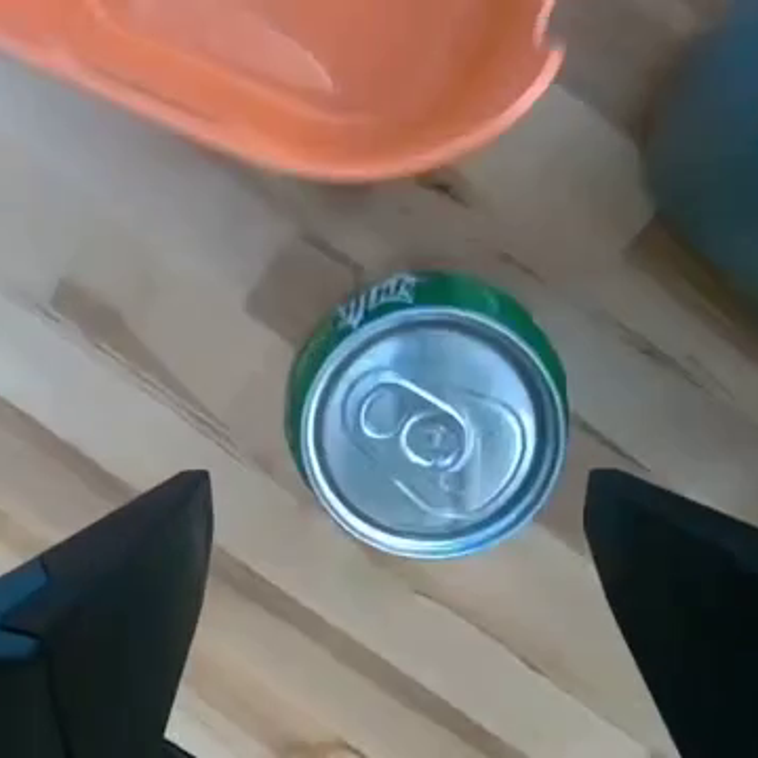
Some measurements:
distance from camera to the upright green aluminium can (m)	0.142
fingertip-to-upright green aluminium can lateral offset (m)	0.007 to the right
